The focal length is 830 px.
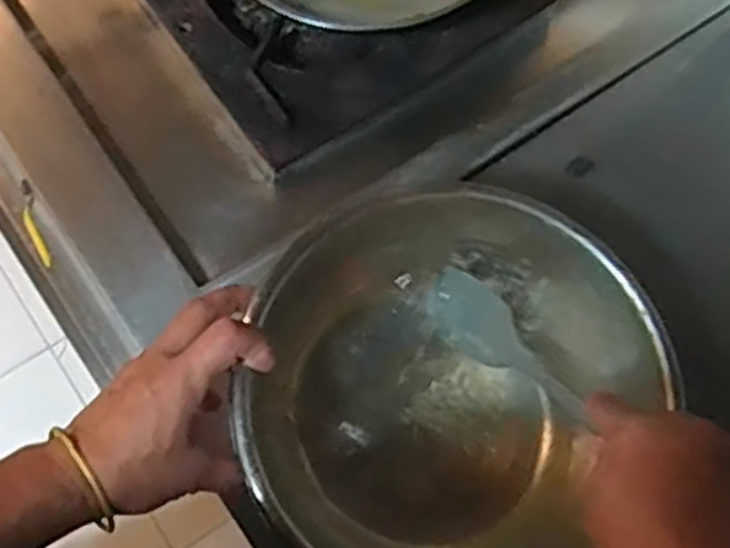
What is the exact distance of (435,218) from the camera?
623 mm

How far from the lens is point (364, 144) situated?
2.361 feet

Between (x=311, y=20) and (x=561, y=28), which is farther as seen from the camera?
(x=561, y=28)

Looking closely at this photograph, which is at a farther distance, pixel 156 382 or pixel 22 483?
pixel 156 382

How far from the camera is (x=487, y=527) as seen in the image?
0.592 m

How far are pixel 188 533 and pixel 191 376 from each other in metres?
0.884

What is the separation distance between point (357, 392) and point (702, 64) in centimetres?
53.7

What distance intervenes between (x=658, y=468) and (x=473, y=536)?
0.691 ft

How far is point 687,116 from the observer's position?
91.4cm

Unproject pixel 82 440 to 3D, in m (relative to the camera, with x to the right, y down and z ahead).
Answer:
(-0.160, 0.095, 0.452)

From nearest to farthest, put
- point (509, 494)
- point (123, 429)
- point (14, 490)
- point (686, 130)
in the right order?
point (14, 490) → point (123, 429) → point (509, 494) → point (686, 130)

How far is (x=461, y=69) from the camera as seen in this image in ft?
2.420

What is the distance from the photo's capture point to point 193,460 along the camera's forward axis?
469 millimetres

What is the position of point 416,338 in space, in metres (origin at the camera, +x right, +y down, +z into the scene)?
(0.037, 0.048, 0.622)

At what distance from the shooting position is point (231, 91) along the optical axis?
682 millimetres

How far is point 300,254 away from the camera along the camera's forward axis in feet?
1.720

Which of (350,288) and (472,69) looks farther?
(472,69)

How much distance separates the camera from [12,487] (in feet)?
1.330

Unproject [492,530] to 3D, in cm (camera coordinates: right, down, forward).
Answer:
(8.7, 17.9, 58.9)

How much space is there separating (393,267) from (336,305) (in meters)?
0.053

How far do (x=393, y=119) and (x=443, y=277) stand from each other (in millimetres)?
163

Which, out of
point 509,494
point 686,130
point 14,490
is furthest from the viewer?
point 686,130

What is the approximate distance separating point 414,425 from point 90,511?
0.249 metres
